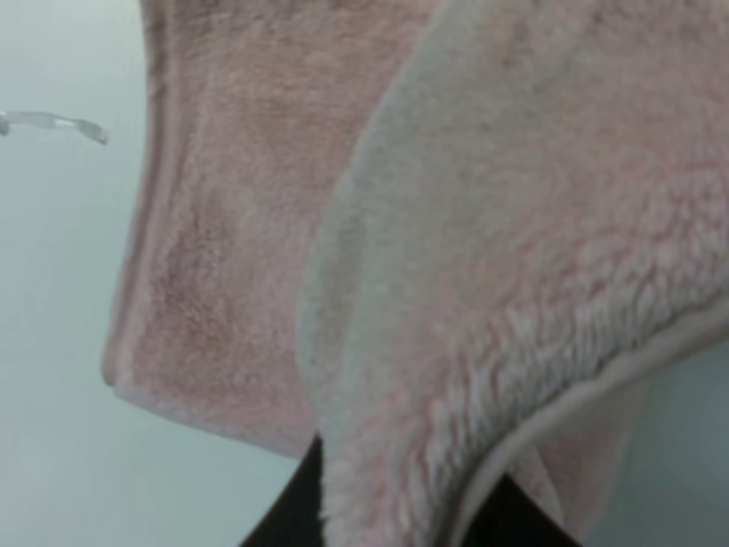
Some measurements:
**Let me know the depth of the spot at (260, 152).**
0.22 m

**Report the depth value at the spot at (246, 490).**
0.26 m

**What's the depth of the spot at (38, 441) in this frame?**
0.26 m

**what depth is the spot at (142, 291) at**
0.24 m

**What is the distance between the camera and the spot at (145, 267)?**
0.24 m

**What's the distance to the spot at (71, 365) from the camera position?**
0.26 m

